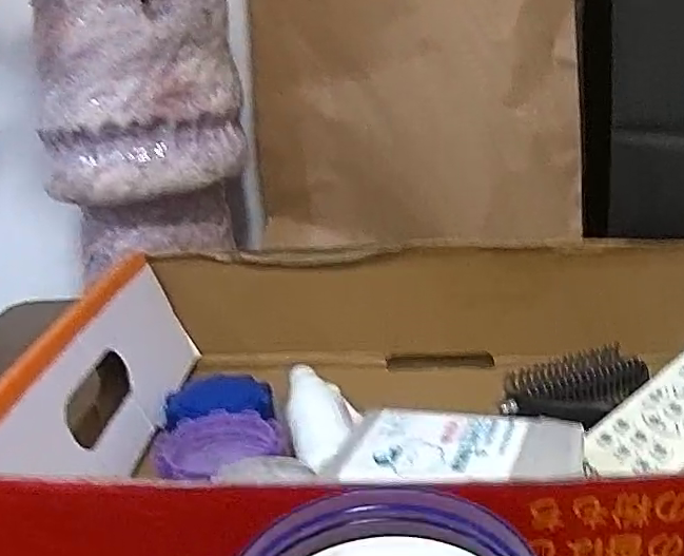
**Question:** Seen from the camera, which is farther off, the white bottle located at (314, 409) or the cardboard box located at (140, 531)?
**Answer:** The white bottle.

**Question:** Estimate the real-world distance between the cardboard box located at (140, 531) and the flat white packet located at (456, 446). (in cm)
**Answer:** 11 cm.

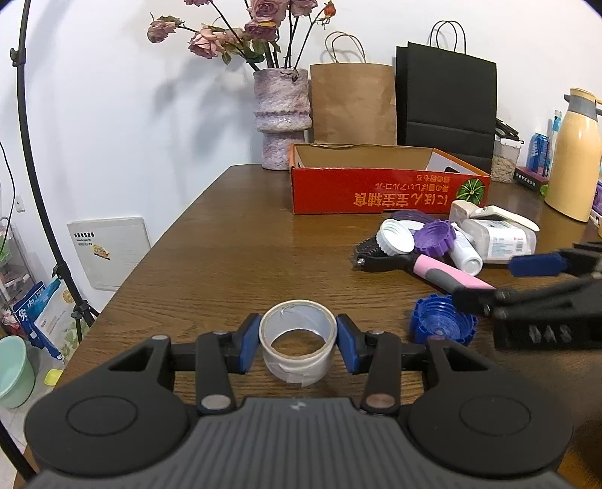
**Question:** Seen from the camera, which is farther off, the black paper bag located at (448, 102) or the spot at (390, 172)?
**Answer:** The black paper bag located at (448, 102).

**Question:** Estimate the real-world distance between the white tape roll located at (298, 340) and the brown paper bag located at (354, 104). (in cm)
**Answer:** 58 cm.

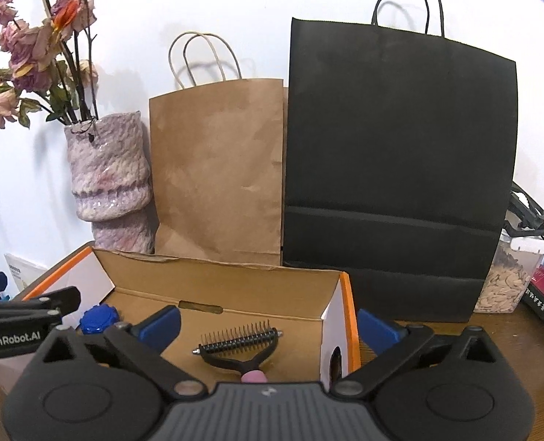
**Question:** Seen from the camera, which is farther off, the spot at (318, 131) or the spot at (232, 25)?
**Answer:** The spot at (232, 25).

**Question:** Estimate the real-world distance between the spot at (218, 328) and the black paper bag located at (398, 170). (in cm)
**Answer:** 25 cm.

